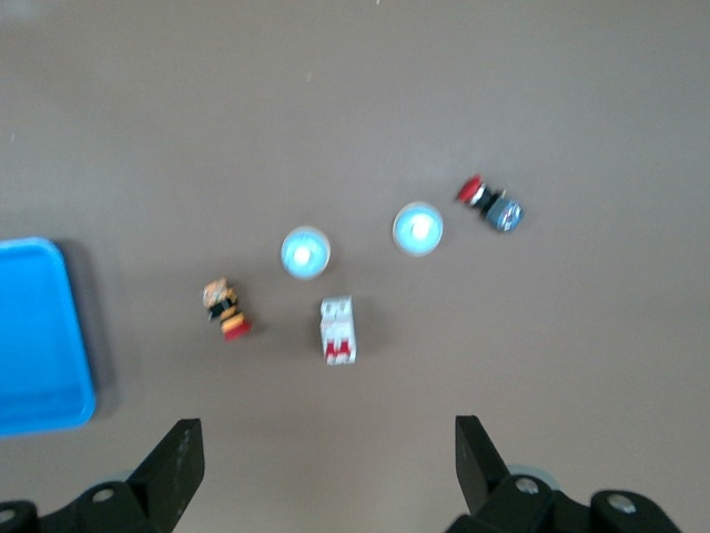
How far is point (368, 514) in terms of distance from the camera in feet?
2.046

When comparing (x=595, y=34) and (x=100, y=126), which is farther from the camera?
(x=100, y=126)

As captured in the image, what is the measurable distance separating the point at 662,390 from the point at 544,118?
40.4 centimetres

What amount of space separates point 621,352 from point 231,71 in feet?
2.100

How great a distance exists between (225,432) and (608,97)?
0.683 m

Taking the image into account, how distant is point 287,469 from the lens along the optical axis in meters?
0.618

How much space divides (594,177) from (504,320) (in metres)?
0.219

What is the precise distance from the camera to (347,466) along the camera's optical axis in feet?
2.016

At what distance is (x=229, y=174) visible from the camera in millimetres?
568

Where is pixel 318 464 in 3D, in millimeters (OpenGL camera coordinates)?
(-55, -283, -616)

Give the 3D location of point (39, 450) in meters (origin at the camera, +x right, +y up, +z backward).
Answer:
(-0.468, -0.268, -0.626)

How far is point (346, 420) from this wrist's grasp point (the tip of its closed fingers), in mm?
468

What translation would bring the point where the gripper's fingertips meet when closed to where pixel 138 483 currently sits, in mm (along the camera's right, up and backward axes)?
(-48, 2, 50)

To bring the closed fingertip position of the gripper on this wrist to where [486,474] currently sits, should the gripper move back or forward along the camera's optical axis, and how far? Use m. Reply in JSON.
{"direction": "back", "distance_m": 0.050}

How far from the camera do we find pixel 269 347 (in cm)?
59.5

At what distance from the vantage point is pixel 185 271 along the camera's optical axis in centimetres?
58.5

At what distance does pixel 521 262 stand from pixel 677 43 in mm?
325

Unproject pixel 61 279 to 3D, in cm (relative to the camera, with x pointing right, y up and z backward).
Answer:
(-38.8, -1.4, -55.8)

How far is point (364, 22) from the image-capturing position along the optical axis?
1.762 ft

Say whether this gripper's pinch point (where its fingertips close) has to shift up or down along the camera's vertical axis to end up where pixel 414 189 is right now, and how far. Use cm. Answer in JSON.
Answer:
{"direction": "up", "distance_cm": 16.3}

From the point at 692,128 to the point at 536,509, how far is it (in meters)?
0.630

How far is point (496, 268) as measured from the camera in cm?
57.2

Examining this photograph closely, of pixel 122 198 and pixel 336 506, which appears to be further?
pixel 336 506

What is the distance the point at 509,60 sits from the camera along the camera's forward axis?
0.537 meters
